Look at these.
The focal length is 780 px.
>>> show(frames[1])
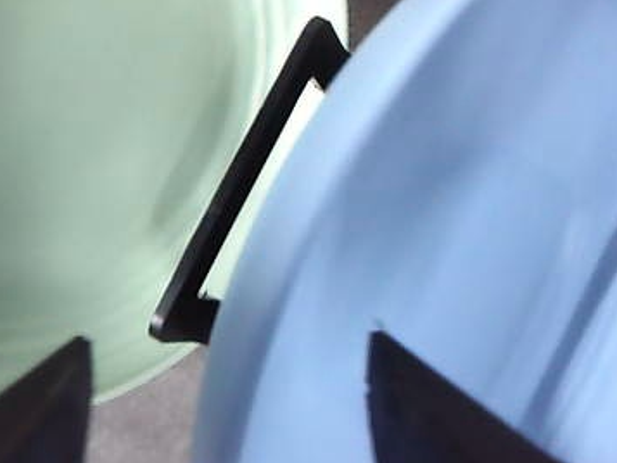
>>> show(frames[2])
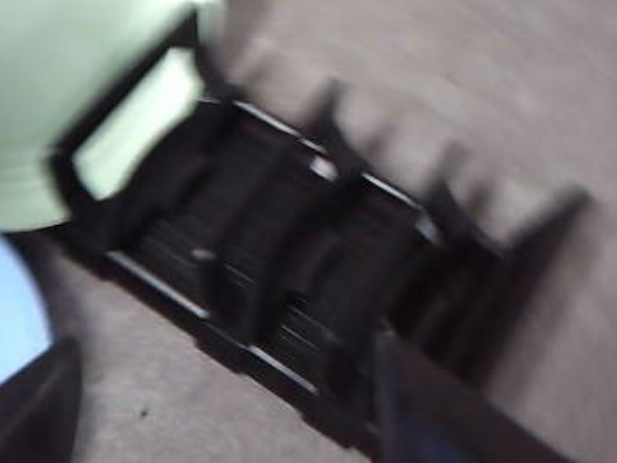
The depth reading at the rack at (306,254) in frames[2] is 0.359 m.
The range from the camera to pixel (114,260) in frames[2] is 0.346 m.
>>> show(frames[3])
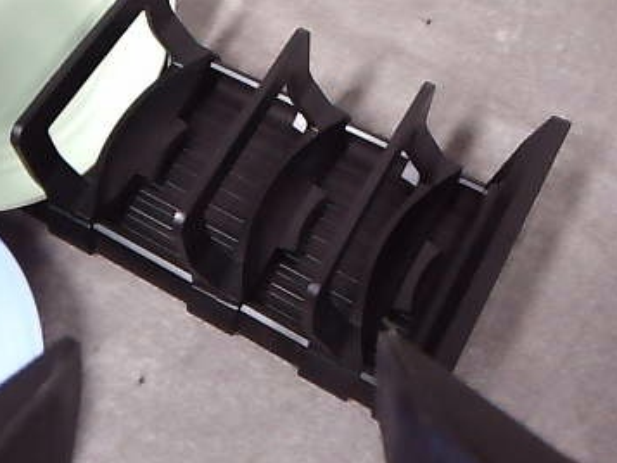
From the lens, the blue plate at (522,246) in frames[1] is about 0.203 m away.
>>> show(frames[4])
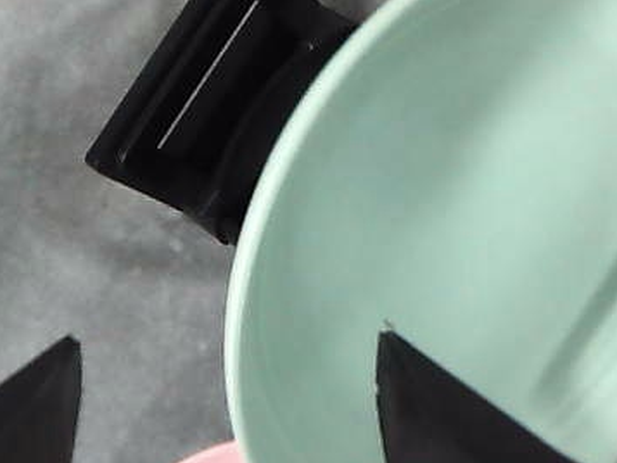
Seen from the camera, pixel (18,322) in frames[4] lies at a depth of 0.400 m.
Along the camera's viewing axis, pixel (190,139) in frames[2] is 0.375 m out.
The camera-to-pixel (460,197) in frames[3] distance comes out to 0.364 m.
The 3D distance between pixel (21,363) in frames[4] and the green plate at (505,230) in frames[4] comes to 0.263 m.
